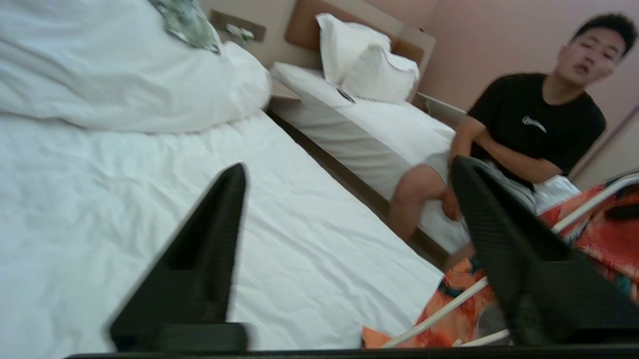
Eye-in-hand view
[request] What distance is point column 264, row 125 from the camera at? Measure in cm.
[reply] approximately 104.6 cm
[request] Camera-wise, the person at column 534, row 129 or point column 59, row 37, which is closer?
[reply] point column 59, row 37
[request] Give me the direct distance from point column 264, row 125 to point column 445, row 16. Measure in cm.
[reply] approximately 211.7 cm
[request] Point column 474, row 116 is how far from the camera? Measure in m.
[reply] approximately 1.381 m
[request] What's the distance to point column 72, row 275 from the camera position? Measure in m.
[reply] approximately 0.418 m
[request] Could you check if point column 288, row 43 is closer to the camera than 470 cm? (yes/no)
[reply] yes
